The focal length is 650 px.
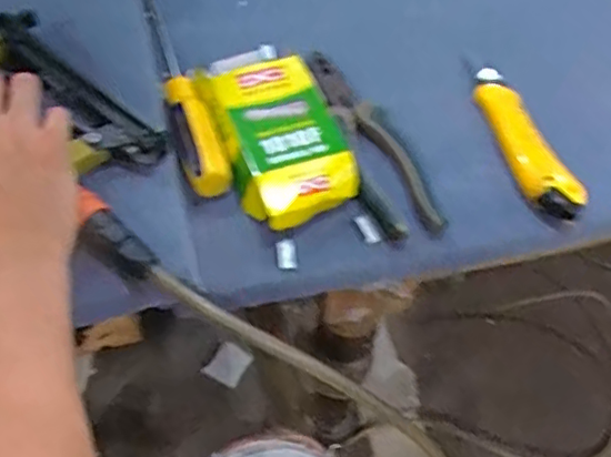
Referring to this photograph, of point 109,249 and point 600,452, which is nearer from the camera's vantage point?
point 109,249

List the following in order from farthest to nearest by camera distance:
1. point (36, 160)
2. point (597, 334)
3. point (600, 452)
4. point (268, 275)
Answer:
1. point (597, 334)
2. point (600, 452)
3. point (268, 275)
4. point (36, 160)

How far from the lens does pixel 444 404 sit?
47.82 inches

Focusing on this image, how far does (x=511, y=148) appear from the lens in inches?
20.62

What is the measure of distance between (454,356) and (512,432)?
0.168 meters

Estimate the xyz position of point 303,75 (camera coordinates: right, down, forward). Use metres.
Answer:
(-0.001, -0.127, 0.545)

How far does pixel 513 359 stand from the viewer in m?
1.261

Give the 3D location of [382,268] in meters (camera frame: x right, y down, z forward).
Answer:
(0.056, 0.030, 0.476)

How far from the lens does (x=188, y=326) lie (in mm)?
1235

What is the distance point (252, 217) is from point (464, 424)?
34.55 inches

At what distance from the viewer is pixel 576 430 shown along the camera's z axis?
1181 millimetres

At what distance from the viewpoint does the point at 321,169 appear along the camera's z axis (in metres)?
0.476

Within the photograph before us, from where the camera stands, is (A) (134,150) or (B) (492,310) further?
(B) (492,310)

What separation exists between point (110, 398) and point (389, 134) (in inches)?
34.04

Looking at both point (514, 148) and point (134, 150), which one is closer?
point (134, 150)

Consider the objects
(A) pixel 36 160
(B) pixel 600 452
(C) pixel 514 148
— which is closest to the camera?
(A) pixel 36 160

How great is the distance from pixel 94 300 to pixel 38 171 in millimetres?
89

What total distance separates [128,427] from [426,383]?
21.81 inches

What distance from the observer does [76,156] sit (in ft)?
1.479

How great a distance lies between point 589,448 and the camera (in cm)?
115.8

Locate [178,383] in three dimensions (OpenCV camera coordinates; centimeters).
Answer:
(-23.6, 28.7, 120.9)

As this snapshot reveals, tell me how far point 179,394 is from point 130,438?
0.385 feet

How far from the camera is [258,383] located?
121.9cm
